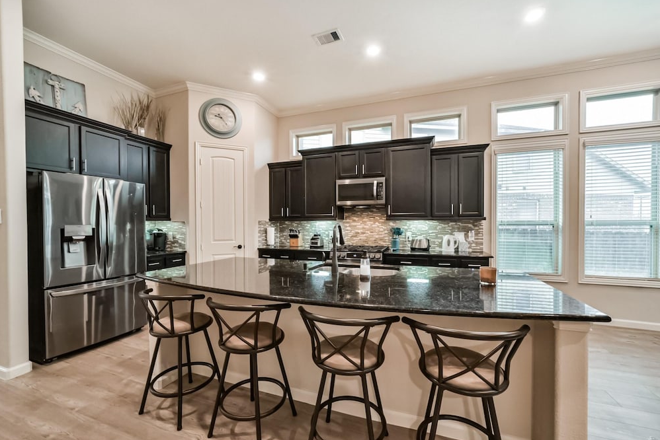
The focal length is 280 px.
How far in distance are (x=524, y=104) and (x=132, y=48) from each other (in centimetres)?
518

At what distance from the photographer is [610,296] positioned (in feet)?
11.6

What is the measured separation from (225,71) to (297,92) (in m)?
1.11

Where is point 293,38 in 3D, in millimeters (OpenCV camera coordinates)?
(-412, -2053, 3117)

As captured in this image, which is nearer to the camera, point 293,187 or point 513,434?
point 513,434

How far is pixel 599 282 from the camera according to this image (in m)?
3.57

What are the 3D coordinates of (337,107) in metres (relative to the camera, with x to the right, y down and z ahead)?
(0.14, -2.00, 4.88)

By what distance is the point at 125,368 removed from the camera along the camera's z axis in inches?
101

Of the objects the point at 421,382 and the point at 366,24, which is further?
the point at 366,24

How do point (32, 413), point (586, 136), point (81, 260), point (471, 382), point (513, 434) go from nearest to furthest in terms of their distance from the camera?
point (471, 382) < point (513, 434) < point (32, 413) < point (81, 260) < point (586, 136)

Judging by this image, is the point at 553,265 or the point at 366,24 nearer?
the point at 366,24

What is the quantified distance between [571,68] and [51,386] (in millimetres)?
6530

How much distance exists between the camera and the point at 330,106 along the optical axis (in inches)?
193

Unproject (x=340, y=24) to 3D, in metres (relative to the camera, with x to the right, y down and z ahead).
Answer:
(0.11, -2.05, 2.89)

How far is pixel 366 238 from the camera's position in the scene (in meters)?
4.66

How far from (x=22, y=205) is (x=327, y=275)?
9.22ft

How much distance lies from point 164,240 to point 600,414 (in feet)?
16.9

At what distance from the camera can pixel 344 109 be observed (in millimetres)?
4866

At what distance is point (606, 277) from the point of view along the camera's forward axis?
11.7 feet

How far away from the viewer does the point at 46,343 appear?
8.51 feet

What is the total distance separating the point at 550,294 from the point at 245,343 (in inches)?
70.7

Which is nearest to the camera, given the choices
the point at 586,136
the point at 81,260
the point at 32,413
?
the point at 32,413

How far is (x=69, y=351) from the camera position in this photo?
275 centimetres
